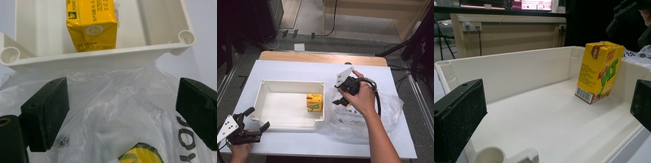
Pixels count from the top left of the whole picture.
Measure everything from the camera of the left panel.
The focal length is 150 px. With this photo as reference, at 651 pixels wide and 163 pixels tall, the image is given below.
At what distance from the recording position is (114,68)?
16.6 centimetres

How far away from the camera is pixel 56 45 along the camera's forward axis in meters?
0.228

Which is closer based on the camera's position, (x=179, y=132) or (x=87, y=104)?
(x=87, y=104)

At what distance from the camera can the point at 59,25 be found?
23.9 cm

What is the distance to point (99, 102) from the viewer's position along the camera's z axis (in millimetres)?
160

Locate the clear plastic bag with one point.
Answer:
(113,112)

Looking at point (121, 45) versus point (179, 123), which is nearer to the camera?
point (179, 123)

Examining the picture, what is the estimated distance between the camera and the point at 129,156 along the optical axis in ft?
0.606

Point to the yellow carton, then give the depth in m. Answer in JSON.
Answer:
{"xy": [91, 23], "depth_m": 0.115}

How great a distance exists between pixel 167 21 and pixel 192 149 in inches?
6.64

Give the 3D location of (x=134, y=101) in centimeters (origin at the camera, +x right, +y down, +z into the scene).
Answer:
(3.3, 2.5, 18.7)

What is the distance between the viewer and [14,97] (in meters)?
0.138

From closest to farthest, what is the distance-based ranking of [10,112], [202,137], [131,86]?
1. [202,137]
2. [10,112]
3. [131,86]

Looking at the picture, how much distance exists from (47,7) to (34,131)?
0.245 metres

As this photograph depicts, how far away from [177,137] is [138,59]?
118mm

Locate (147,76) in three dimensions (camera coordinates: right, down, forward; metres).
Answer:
(0.042, -0.006, 0.157)

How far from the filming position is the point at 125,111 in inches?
6.52

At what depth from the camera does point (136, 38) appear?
23.6 centimetres

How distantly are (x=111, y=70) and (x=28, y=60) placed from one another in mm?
81
